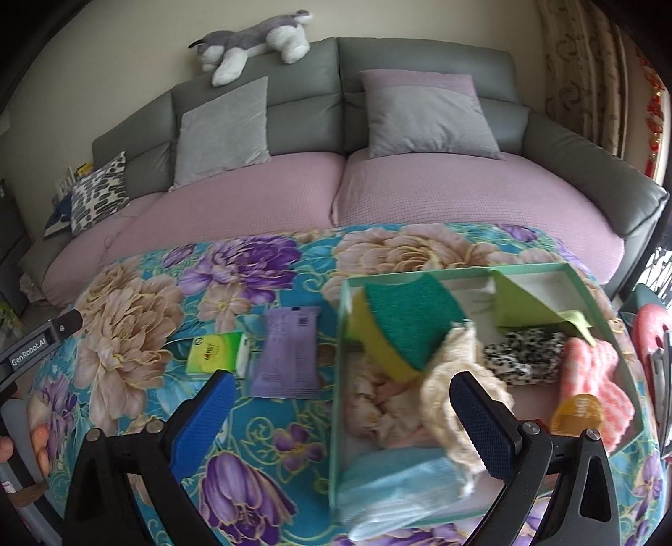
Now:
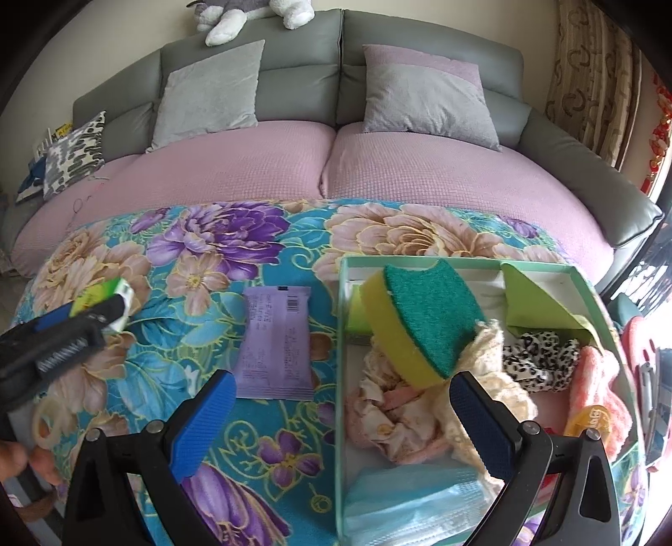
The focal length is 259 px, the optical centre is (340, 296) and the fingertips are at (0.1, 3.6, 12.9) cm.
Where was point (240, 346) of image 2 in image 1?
[260, 357]
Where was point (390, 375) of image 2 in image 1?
[380, 373]
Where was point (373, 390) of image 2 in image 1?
[364, 386]
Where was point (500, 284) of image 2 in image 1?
[490, 290]
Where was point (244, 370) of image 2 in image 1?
[262, 375]
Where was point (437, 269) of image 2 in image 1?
[419, 281]
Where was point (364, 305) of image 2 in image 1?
[353, 316]
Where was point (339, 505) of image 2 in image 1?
[332, 484]
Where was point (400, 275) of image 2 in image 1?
[378, 289]
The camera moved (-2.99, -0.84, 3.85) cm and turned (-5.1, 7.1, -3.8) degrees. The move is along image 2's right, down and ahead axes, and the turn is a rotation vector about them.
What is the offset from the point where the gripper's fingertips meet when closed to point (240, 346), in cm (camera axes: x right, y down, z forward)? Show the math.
Same point in image 1: (260, 357)
Lens distortion: small
Corrected for the turn = (260, 357) rotated by (5.1, -7.1, 3.8) degrees = (222, 329)
Shift in x = 222 - 240 = -18 px
Pixels from centre = 222 - 340 = -118 px
Depth = (focal length × move right - pixels from centre × move ahead) / shift = (259 × (-2.99) - (-118) × 3.85) / (-18) = (-774.41 - (-454.3)) / (-18) = -320.11 / (-18) = 17.8 cm
Right of the camera ≈ -7.4 cm
Down from the camera ≈ 3.6 cm
Offset = (right, down, depth) - fingertips = (-7.4, 3.6, 17.8) - (0.1, 3.6, 12.9) = (-7.5, 0.0, 4.9) cm
Between the fingers? no
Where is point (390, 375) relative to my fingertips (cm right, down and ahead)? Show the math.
Same point in image 1: (380, 373)
Lens distortion: small
Corrected for the turn = (380, 373) rotated by (5.1, -7.1, 3.8) degrees = (343, 349)
Shift in x = 343 - 390 = -47 px
Pixels from centre = 343 - 340 = 3 px
Depth = (focal length × move right - pixels from centre × move ahead) / shift = (259 × (-2.99) - 3 × 3.85) / (-47) = (-774.41 - 11.55) / (-47) = -785.96 / (-47) = 16.7 cm
Right of the camera ≈ 3.4 cm
Down from the camera ≈ 5.3 cm
Offset = (right, down, depth) - fingertips = (3.4, 5.3, 16.7) - (0.1, 3.6, 12.9) = (3.3, 1.7, 3.8) cm
Between the fingers? no
